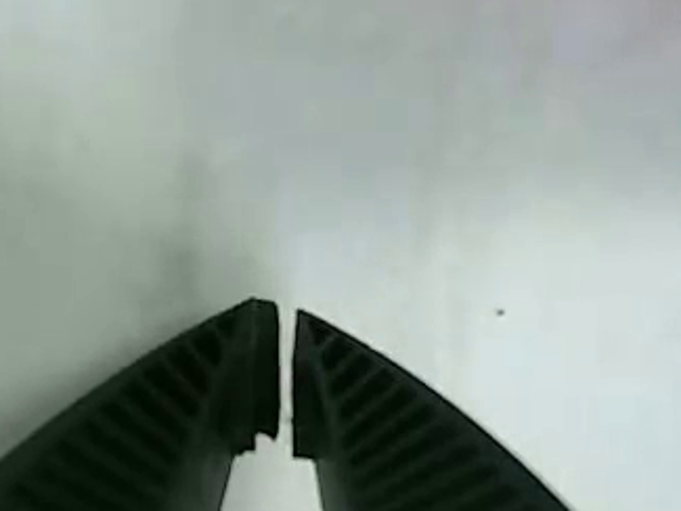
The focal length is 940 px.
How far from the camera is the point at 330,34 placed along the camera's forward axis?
0.418 feet

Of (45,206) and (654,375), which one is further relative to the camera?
(654,375)

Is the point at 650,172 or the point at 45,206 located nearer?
the point at 45,206

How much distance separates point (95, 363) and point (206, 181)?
1.09 inches

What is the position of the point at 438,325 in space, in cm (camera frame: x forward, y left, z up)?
(13.5, -1.4, -1.0)

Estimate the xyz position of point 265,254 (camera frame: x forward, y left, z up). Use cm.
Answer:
(12.8, 1.0, 0.0)

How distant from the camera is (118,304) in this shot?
124mm

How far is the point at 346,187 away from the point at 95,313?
3.7 cm

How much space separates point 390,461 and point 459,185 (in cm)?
4.9

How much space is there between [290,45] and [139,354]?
46 millimetres

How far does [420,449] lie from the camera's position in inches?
3.98

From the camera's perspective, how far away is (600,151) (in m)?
0.14

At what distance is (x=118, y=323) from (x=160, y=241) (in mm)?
12

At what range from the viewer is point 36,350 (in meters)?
0.12

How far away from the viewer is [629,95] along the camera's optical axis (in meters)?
0.14

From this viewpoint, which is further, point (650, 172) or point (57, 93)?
point (650, 172)

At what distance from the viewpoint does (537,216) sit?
0.14 m

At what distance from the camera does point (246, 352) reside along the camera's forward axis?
11.4 centimetres

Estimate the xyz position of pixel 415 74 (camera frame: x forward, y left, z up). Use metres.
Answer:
(0.131, -0.011, 0.025)

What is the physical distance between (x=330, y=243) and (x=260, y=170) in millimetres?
14

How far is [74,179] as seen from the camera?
0.397ft
